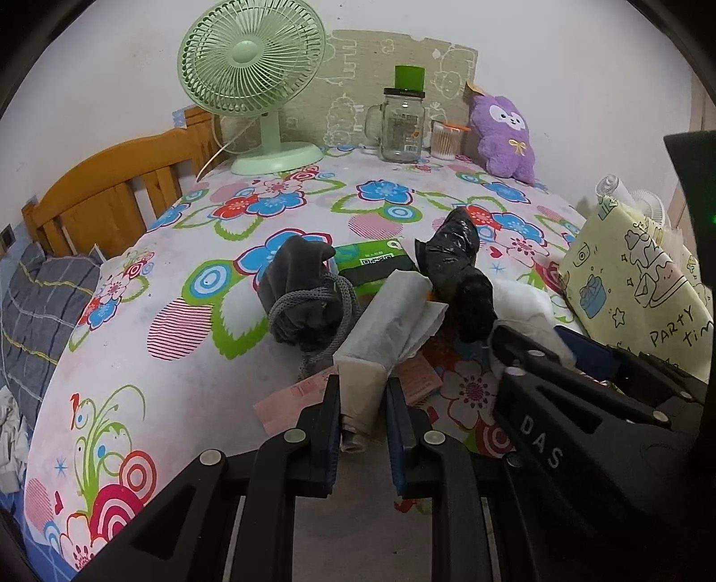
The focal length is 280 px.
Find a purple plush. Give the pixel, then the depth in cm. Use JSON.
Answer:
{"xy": [506, 134], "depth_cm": 40.1}

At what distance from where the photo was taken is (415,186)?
0.347 m

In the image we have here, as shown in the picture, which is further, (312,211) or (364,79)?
(364,79)

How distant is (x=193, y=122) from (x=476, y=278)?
620 mm

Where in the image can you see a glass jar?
(401, 121)

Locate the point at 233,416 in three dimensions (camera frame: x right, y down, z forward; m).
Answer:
(-0.067, 0.055, 0.127)

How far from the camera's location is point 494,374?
0.483ft

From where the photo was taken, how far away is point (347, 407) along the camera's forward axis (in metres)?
0.101

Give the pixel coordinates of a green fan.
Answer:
(253, 58)

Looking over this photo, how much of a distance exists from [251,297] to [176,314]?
0.207 feet

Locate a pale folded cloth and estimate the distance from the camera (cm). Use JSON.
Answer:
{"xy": [389, 323], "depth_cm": 12.4}

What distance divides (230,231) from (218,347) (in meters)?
0.151

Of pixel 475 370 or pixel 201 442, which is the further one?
pixel 475 370

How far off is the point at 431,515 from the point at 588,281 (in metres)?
0.198

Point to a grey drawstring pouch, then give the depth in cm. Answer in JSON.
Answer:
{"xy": [300, 291], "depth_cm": 13.5}

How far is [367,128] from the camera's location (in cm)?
49.6

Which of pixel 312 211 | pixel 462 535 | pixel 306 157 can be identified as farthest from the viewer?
pixel 306 157

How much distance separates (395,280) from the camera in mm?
136

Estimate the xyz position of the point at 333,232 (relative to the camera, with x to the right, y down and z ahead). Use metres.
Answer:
(-0.026, -0.076, 0.251)

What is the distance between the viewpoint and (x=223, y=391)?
137 millimetres

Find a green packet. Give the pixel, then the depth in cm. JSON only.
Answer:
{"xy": [374, 264], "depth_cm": 17.8}

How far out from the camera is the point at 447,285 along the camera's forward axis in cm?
13.9

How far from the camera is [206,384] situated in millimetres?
138
